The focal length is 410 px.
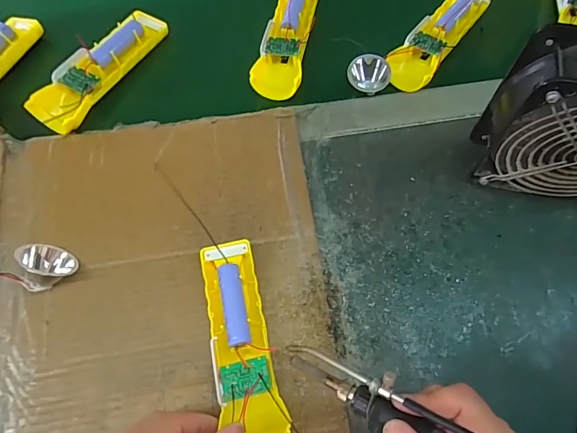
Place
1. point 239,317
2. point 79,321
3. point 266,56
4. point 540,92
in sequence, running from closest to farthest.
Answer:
1. point 540,92
2. point 239,317
3. point 79,321
4. point 266,56

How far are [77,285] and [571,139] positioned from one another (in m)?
0.407

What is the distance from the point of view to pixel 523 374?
1.048 feet

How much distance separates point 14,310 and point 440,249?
361 millimetres

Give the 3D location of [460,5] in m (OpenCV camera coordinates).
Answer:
(0.177, -0.215, 0.414)

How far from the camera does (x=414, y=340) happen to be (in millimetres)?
337

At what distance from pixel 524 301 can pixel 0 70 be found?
21.19 inches

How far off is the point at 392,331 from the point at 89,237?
0.904 feet

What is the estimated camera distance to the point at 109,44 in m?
0.431

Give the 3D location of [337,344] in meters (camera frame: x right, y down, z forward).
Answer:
(0.042, 0.107, 0.338)

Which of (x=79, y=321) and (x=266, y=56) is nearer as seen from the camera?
(x=79, y=321)

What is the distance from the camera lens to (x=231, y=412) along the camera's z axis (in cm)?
29.5

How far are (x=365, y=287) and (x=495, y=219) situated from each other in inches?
5.35

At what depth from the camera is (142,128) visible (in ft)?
1.364

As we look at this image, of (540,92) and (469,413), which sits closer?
(469,413)

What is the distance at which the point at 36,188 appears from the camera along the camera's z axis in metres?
0.397

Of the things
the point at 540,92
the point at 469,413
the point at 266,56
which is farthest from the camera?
the point at 266,56

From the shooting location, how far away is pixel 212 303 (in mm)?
335

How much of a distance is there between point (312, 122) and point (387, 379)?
0.255 meters

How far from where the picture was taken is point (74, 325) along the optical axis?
35.4 centimetres

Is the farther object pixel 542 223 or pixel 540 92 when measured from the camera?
pixel 542 223

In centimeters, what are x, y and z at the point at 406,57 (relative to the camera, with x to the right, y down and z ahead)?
(12.2, -16.2, 41.7)

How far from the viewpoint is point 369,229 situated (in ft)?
1.225
